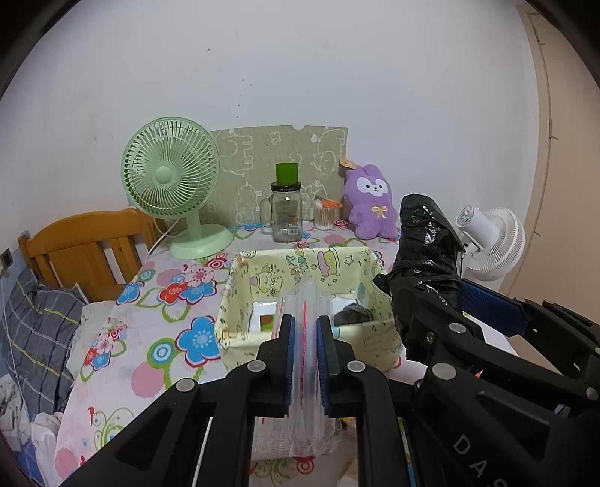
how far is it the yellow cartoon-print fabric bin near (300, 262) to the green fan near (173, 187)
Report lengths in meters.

0.284 m

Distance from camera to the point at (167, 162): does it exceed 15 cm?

yes

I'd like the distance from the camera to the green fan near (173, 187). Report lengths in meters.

0.371 m

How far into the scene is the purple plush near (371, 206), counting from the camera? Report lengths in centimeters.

55.7 cm

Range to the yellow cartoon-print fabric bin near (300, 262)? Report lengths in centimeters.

32.6 cm

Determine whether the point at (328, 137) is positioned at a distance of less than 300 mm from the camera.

no

